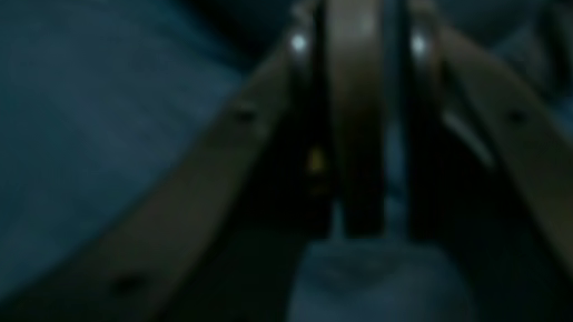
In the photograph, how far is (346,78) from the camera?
9.3 centimetres

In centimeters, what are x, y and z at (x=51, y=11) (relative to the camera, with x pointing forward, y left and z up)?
(17.6, 6.4, 4.2)

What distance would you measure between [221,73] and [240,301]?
10.8 centimetres

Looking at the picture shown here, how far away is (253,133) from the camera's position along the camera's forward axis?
0.273 feet

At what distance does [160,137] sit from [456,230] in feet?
0.340

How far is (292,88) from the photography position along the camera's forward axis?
0.300 feet

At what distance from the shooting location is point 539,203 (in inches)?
2.59

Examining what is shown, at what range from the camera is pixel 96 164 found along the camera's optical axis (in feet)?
0.580

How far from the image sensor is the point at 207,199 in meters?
0.073

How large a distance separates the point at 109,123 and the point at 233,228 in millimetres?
113

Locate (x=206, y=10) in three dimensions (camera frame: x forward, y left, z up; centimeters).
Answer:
(17.4, 2.2, 4.3)

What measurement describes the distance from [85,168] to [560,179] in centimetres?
13.7

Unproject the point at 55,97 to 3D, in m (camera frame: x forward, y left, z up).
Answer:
(0.176, 0.061, 0.018)

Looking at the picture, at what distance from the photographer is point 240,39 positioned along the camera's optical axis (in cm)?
17.3

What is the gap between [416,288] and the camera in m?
0.180

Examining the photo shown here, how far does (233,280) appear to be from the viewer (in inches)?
2.99
